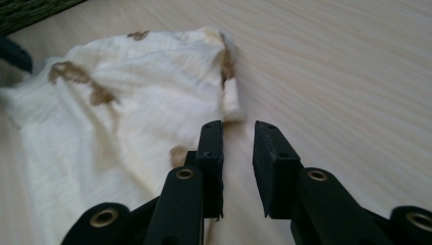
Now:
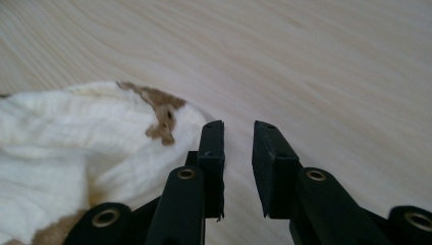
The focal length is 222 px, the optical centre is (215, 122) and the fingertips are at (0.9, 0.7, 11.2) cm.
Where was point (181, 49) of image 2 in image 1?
[311, 28]
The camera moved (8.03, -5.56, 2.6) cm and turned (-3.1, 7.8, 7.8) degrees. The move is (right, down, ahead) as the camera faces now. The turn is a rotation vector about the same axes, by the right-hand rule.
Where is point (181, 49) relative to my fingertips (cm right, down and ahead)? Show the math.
Match in image 1: (311, 28)
Lens distortion: small
Corrected for the turn = (311, 28) rotated by (3.1, -7.8, -7.8) degrees = (265, 8)
Disparity in x = 265 - 181 = 84 px
Pixels from centre = 265 - 215 = 50 px
Depth = (focal length × move right - pixels from centre × move ahead) / disparity = (222 × 8.03 - 50 × 2.6) / 84 = (1782.66 - 130) / 84 = 1652.66 / 84 = 19.7 cm
Right of the camera = (x - centre x) × depth / focal length = (181 - 215) × 19.7 / 222 = -3.0 cm
Down from the camera = (y - centre y) × depth / focal length = (49 - 122) × 19.7 / 222 = -6.5 cm
Offset = (right, down, depth) - fingertips = (-3.0, -6.5, 19.7) - (0.9, 0.7, 11.2) = (-3.9, -7.2, 8.5) cm
Is that point where the fingertips would close? no
